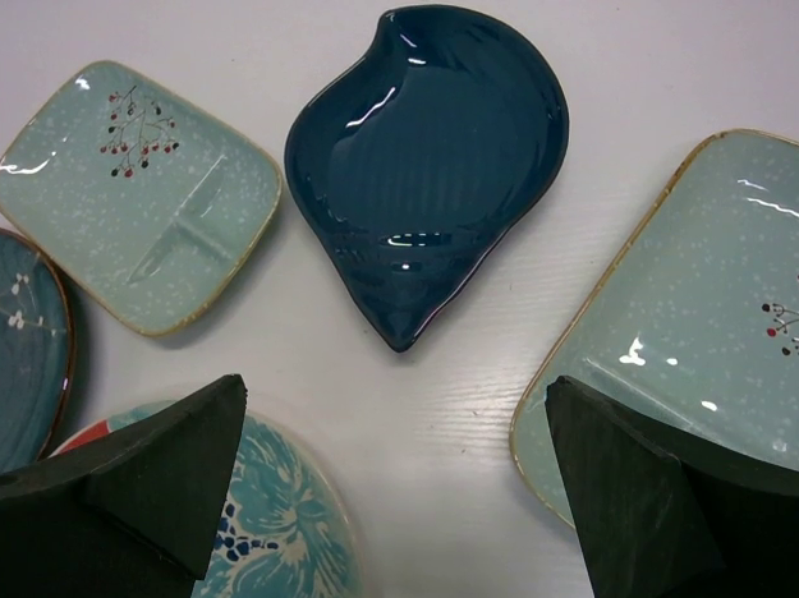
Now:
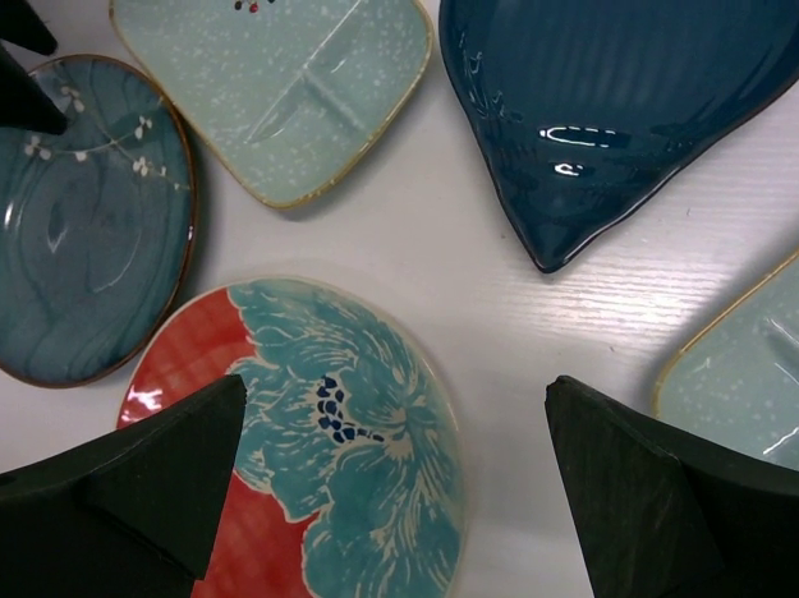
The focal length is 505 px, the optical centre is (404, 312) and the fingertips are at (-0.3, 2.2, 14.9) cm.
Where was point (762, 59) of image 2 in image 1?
[531, 166]
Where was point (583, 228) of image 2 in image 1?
[424, 310]
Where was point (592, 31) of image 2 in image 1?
[409, 163]
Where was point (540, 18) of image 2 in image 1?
[368, 158]
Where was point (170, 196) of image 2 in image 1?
[47, 342]
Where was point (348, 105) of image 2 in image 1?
[217, 241]
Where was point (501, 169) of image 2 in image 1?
[352, 274]
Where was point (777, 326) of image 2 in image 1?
[594, 364]
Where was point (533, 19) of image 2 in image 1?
[363, 159]
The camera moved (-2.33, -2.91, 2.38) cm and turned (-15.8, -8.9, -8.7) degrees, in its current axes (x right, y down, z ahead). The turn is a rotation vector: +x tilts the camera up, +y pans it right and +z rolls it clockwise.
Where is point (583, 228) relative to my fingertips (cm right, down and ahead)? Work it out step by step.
In image 1: (424, 310)
Lens distortion: small
Corrected for the turn = (424, 310) rotated by (15.8, 8.9, 8.7) degrees = (517, 175)
Disparity in x = 517 - 583 = -66 px
Pixels from centre = 517 - 404 = 113 px
Depth = (focal length × move right - pixels from centre × move ahead) / disparity = (505 × (-2.33) - 113 × 2.38) / (-66) = (-1176.65 - 268.94) / (-66) = -1445.59 / (-66) = 21.9 cm
Right of the camera = (x - centre x) × depth / focal length = (583 - 404) × 21.9 / 505 = 7.8 cm
Down from the camera = (y - centre y) × depth / focal length = (228 - 312) × 21.9 / 505 = -3.6 cm
Offset = (right, down, depth) - fingertips = (7.8, -3.6, 21.9) - (-0.3, 2.2, 14.9) = (8.1, -5.8, 7.0) cm
Would the fingertips close on that exact spot? no
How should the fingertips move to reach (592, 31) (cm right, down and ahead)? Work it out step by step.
In image 1: (409, 163)
Lens distortion: small
Corrected for the turn = (409, 163) rotated by (15.8, 8.9, 8.7) degrees = (532, -1)
Disparity in x = 532 - 592 = -60 px
Pixels from centre = 532 - 404 = 128 px
Depth = (focal length × move right - pixels from centre × move ahead) / disparity = (505 × (-2.33) - 128 × 2.38) / (-60) = (-1176.65 - 304.64) / (-60) = -1481.29 / (-60) = 24.7 cm
Right of the camera ≈ 9.3 cm
Down from the camera ≈ -14.0 cm
Offset = (right, down, depth) - fingertips = (9.3, -14.0, 24.7) - (-0.3, 2.2, 14.9) = (9.6, -16.2, 9.8) cm
Would the fingertips close on that exact spot? no
